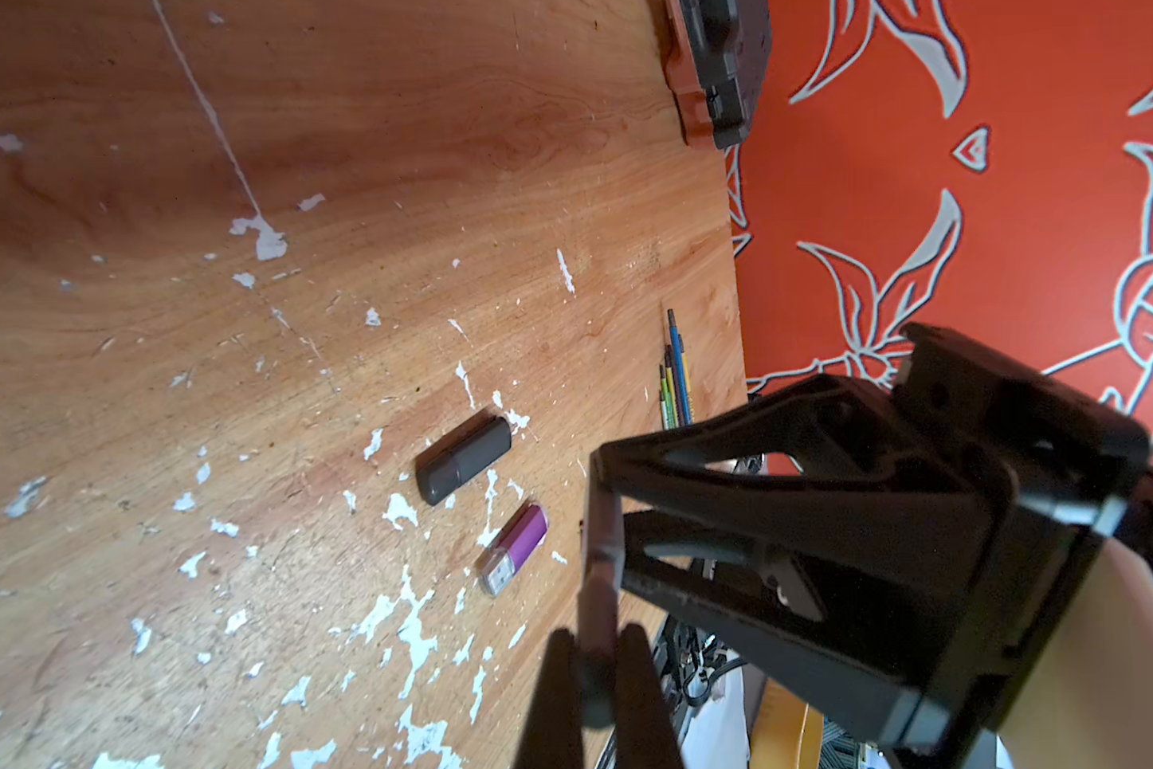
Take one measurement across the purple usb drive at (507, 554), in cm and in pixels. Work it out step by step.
Real size ≈ 4.6 cm
Endpoints: (484, 584), (543, 511)
Apparent size = √((543 - 484)² + (584 - 511)²) = 94 px
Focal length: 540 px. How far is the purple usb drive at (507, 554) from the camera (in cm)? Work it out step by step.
Distance = focal length × real size / apparent size = 540 × 4.6 / 94 = 26.4 cm
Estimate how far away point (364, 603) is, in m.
0.199
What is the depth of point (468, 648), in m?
0.249
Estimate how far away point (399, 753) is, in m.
0.214
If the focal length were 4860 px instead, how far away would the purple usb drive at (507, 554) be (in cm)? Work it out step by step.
Distance = focal length × real size / apparent size = 4860 × 4.6 / 94 = 237.8 cm
